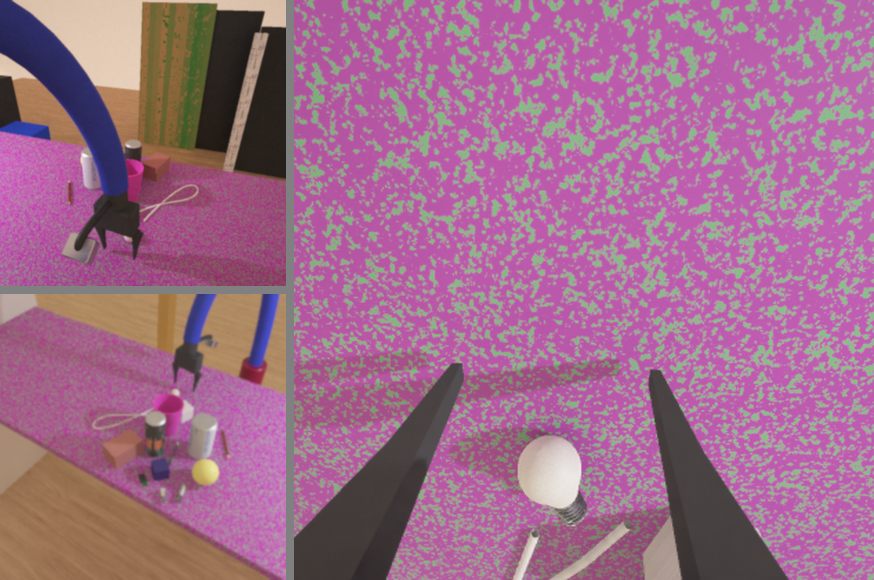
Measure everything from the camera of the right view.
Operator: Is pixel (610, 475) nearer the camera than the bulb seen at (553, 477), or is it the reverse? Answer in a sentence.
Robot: Between the bulb seen at (553, 477) and pixel (610, 475), the nearer to the camera turns out to be the bulb seen at (553, 477).
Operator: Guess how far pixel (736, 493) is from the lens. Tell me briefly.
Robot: Pixel (736, 493) appears at a camera distance of 0.191 m.
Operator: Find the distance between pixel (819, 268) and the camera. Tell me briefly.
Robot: The depth at pixel (819, 268) is 0.136 m.
